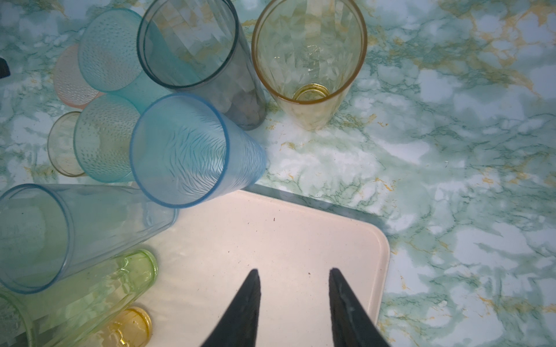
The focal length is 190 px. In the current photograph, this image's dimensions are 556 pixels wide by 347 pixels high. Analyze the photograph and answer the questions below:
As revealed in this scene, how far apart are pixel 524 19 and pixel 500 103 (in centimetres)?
11.0

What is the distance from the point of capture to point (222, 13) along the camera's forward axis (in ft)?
0.52

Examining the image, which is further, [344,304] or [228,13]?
[228,13]

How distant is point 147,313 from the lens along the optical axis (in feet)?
0.96

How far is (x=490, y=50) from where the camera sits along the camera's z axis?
25.4cm

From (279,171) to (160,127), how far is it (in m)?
0.15

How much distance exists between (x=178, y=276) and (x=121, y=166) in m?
0.19

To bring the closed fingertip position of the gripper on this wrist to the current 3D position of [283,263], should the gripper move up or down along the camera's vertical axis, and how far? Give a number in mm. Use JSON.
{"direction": "down", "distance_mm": 74}

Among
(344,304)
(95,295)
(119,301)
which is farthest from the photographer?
(119,301)

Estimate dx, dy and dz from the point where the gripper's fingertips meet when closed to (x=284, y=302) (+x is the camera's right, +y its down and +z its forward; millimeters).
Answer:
(-11, 124, 176)

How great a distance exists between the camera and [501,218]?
246mm

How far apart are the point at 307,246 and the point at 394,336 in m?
0.15

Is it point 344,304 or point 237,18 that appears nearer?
point 344,304

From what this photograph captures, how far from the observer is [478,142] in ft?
0.83

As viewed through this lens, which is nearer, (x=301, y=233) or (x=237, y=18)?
(x=237, y=18)

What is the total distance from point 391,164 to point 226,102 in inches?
8.56

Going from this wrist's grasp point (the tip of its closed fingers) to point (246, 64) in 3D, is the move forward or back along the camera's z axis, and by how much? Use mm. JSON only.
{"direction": "forward", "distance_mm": 72}

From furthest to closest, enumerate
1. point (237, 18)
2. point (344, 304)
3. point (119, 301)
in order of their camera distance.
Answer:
point (119, 301) → point (237, 18) → point (344, 304)

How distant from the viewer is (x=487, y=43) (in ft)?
0.84

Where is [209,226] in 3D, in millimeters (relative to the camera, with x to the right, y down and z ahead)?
(-124, 80, 286)

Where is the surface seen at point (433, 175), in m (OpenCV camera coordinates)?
(0.183, 0.009, 0.257)

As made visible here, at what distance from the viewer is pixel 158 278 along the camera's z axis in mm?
293

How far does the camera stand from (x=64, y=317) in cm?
17.8

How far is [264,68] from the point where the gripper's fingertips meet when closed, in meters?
0.14

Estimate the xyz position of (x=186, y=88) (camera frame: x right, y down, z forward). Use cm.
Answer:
(-7.9, -5.5, 14.3)

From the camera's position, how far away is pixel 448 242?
252 mm

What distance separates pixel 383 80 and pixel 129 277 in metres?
0.42
